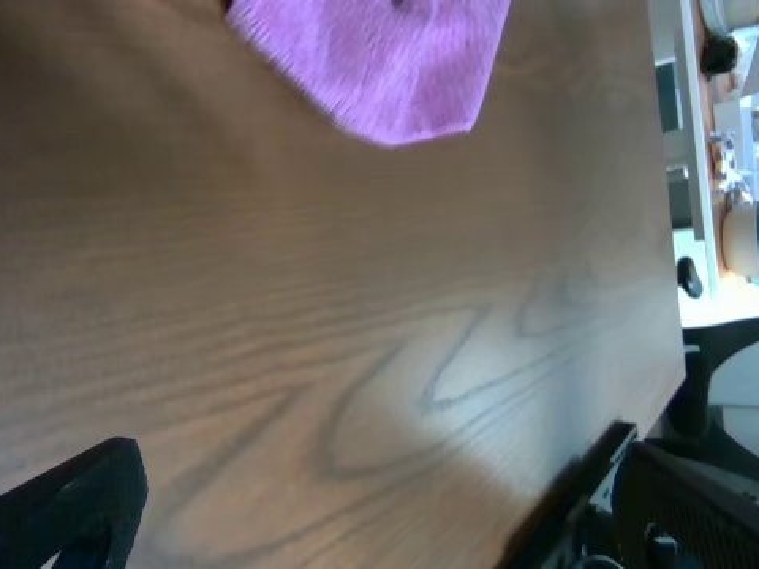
Does the hand's line of travel pass the cloth at 386,60 at a distance of 4 cm or less? -> no
How far ahead of the fingertips, in the direction they point, is the cloth at 386,60? Tell me briefly. -> Approximately 27.5 cm.
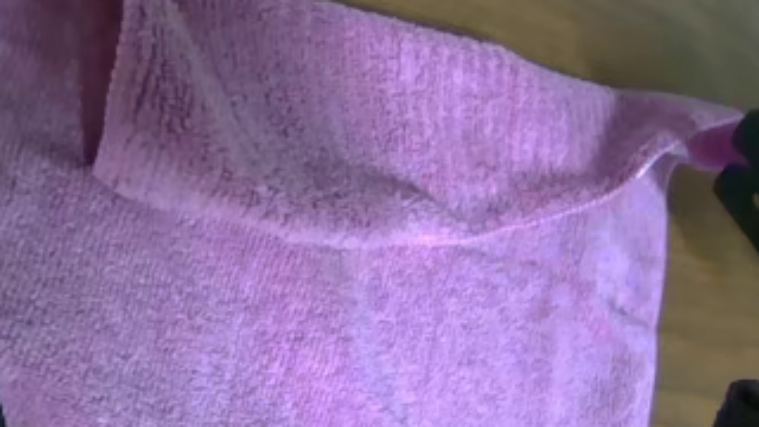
How far ahead of the fingertips, in the direction they point, is the cloth at 266,224? Tell me briefly. -> Approximately 11.5 cm.
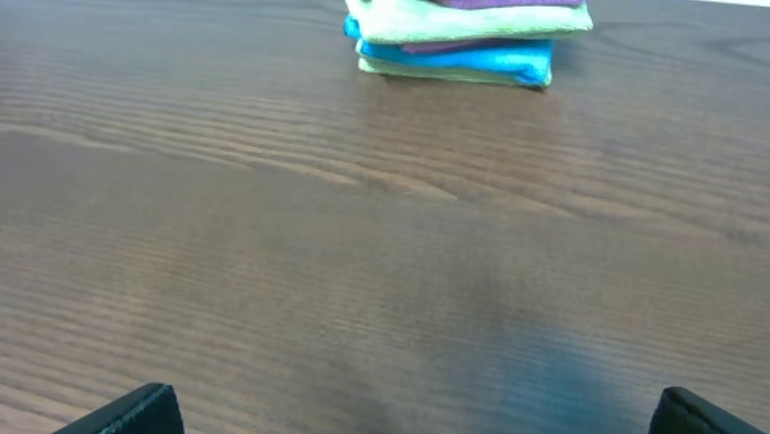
How far ahead of the fingertips, in the direction they point, is the cloth at 398,16? Tell me briefly. -> Approximately 30.3 cm.
